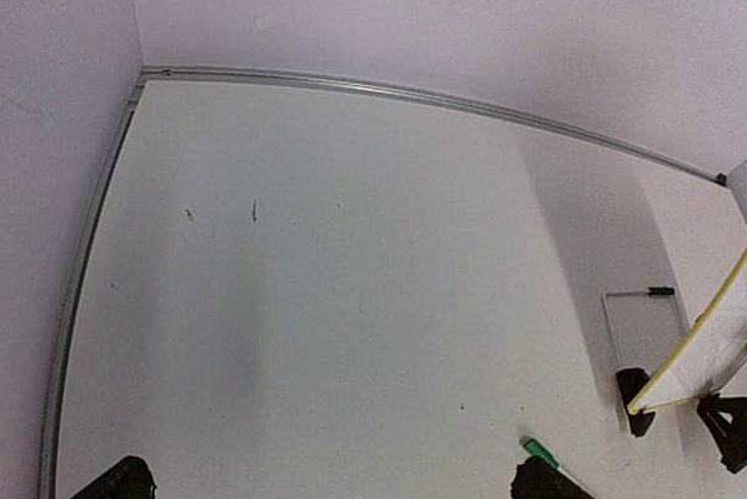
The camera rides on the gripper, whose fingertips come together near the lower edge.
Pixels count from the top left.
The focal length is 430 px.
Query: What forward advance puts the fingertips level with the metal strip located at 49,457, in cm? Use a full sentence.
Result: Along where the gripper points, the separation between its tips and the metal strip located at 49,457 is 11.7 cm.
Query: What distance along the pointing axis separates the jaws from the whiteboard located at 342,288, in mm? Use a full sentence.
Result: The gripper's remaining advance to be level with the whiteboard located at 342,288 is 276 mm.
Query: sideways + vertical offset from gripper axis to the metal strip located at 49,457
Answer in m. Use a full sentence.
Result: Aligning the claw with the metal strip located at 49,457 in gripper coordinates takes 0.241 m left and 0.174 m down.
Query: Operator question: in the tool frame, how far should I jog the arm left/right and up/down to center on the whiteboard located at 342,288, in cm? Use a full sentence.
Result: To line the gripper up with the whiteboard located at 342,288 in its own frame, it should move 0.4 cm right and 9.5 cm down.
